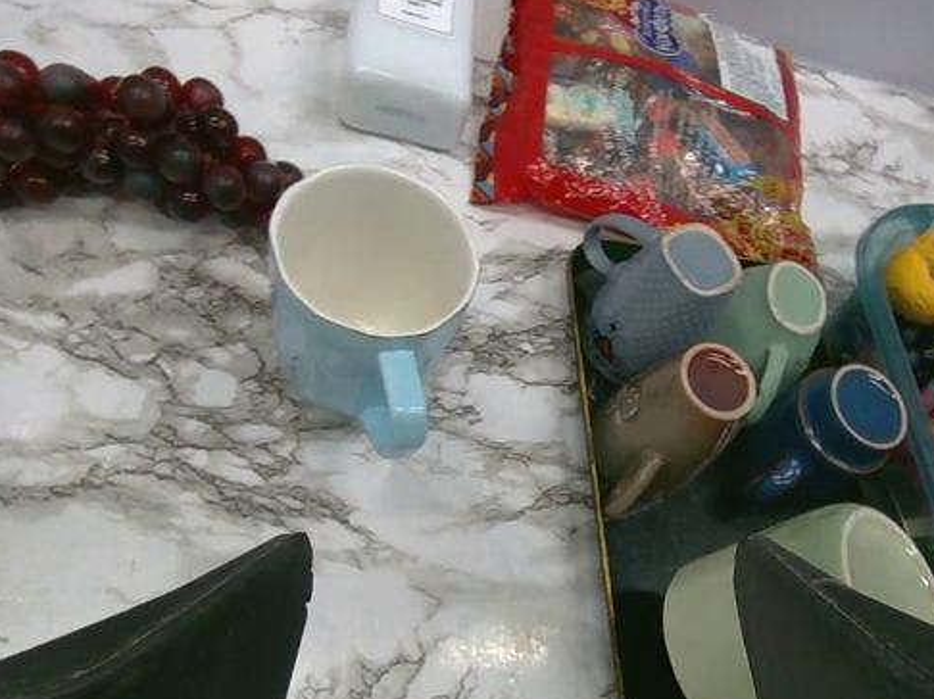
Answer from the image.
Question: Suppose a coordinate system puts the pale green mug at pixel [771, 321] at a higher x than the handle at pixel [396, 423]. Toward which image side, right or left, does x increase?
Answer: right

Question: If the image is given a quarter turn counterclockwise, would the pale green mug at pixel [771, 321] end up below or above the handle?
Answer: above

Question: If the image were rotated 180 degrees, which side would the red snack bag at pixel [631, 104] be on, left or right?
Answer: left

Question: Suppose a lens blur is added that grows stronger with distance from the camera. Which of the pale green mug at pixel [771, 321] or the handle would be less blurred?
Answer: the handle

